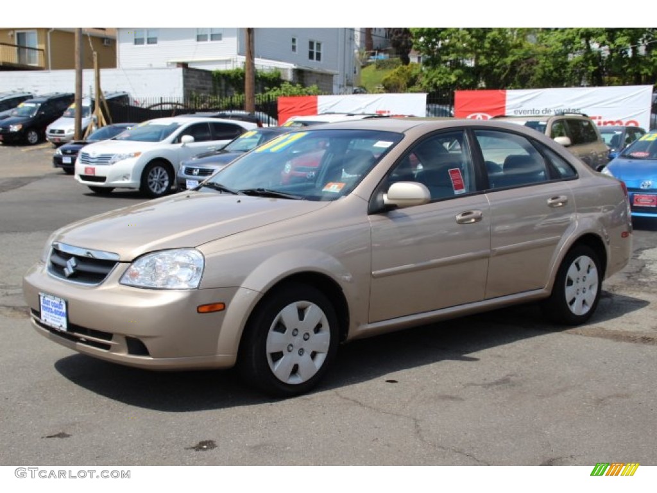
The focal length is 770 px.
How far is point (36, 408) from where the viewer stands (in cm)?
441

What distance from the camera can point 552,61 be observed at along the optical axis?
35.1 meters

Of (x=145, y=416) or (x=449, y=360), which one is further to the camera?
(x=449, y=360)

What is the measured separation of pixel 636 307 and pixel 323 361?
377cm

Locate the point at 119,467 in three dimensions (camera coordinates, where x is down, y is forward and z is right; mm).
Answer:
(1050, 3660, -995)

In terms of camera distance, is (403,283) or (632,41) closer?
(403,283)

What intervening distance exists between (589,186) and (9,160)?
23.4m

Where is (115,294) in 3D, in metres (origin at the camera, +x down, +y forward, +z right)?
(0.27, 4.21, -1.17)

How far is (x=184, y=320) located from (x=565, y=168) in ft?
11.8

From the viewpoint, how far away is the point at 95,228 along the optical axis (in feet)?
15.5

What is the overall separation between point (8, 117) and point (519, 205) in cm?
2885

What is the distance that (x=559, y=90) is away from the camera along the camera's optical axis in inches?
889

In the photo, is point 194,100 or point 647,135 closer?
point 647,135

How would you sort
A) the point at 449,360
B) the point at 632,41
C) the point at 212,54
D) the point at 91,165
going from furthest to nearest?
the point at 212,54
the point at 632,41
the point at 91,165
the point at 449,360

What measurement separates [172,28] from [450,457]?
42.6 metres

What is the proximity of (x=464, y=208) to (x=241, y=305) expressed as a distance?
192cm

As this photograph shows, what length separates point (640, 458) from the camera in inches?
152

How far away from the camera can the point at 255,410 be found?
4395 millimetres

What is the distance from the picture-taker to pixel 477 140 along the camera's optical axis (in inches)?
224

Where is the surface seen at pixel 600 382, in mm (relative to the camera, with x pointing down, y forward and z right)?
(886, 4992, 1770)

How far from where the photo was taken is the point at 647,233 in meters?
11.4

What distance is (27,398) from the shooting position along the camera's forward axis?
4570 mm

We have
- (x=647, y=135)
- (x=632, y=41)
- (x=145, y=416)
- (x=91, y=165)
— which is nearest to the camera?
(x=145, y=416)
